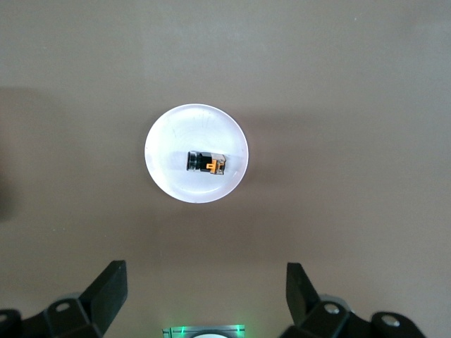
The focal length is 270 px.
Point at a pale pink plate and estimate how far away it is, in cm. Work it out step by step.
Position in the image: (177, 134)
Opposite edges: (144, 153), (249, 153)
Apparent size = 249 - 144 = 105 px
Actual size ≈ 18.6 cm
Depth = focal length · actual size / apparent size = 270 · 18.6 / 105 = 47.8 cm
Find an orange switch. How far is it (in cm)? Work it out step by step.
Position in the image: (206, 163)
Opposite edges: (186, 160), (225, 165)
Apparent size = √((225 - 186)² + (165 - 160)²) = 39 px
Actual size ≈ 6.7 cm
Depth = focal length · actual size / apparent size = 270 · 6.7 / 39 = 46.4 cm
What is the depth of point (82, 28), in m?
0.432
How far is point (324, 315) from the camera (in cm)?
10.1
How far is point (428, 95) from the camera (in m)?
0.476
